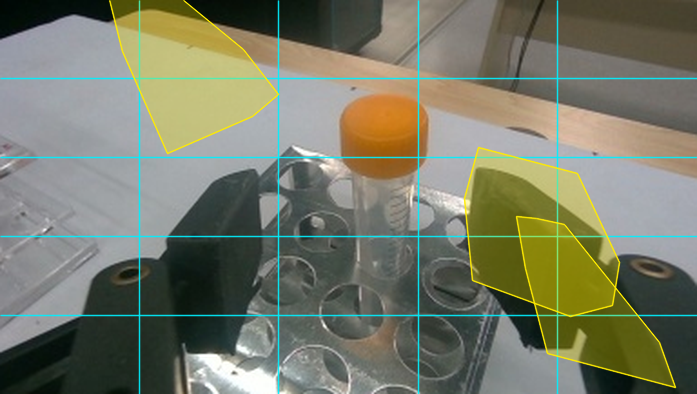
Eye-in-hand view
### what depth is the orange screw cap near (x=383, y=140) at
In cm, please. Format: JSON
{"result_cm": 8.8}

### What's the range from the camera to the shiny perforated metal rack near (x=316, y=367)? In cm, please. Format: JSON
{"result_cm": 10.4}

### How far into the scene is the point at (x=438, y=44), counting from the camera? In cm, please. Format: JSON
{"result_cm": 217.3}

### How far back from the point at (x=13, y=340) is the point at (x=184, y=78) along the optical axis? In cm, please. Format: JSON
{"result_cm": 19.1}

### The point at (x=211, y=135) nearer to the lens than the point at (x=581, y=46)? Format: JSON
{"result": true}

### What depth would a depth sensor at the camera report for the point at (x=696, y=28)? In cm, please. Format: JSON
{"result_cm": 109.6}

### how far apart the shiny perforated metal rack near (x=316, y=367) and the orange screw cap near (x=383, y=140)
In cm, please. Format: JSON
{"result_cm": 6.2}

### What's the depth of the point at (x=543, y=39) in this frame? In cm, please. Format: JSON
{"result_cm": 129.7}

